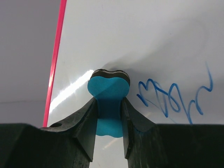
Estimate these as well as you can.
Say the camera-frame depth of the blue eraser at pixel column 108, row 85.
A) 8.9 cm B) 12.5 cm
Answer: B
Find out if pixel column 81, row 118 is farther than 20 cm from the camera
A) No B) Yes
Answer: A
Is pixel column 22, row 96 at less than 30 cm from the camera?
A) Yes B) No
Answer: B
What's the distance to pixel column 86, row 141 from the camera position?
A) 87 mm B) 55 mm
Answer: A
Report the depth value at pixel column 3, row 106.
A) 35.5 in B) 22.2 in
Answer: B
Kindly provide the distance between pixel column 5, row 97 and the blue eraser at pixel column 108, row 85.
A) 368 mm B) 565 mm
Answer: B
